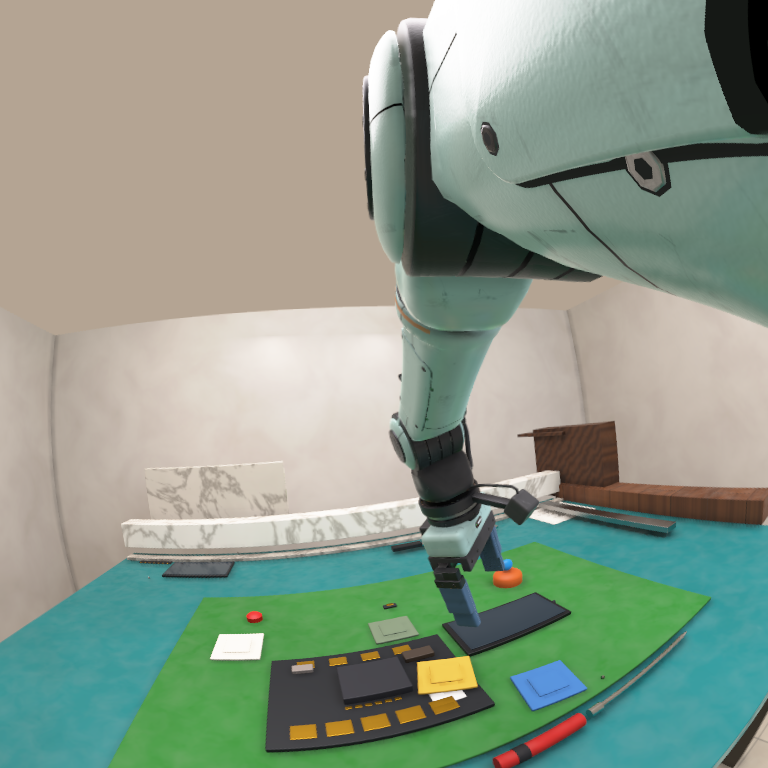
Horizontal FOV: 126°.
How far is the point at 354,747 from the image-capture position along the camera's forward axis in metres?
0.258

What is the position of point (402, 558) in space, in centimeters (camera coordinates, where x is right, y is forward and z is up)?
(5.7, 98.6, -53.8)

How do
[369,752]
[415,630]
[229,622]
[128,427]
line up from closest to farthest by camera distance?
[369,752] < [415,630] < [229,622] < [128,427]

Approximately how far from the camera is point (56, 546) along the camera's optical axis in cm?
129.3

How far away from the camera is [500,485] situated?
32.1cm

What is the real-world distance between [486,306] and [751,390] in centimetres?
198.0

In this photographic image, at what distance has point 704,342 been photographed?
1318 millimetres

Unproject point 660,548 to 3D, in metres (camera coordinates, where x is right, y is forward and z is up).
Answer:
(0.706, 0.626, -0.420)

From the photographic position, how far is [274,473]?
1296 millimetres

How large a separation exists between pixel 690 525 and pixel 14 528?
2.854m

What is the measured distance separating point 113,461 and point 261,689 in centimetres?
183.1

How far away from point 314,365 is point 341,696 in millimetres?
1707

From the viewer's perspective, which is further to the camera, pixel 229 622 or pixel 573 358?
pixel 573 358

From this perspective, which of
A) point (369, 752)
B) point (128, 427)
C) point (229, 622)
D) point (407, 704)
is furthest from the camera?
point (128, 427)

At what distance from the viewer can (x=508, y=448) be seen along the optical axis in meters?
2.137

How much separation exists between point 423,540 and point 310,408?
5.296 ft

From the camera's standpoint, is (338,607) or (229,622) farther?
(338,607)

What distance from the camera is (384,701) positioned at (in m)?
0.344

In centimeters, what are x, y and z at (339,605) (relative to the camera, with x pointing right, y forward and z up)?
(-10.1, 68.4, -50.5)

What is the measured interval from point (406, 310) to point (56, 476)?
247.9 cm

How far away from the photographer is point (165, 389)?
1718mm

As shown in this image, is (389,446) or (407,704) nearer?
(407,704)

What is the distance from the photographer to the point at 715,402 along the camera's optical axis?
1268mm
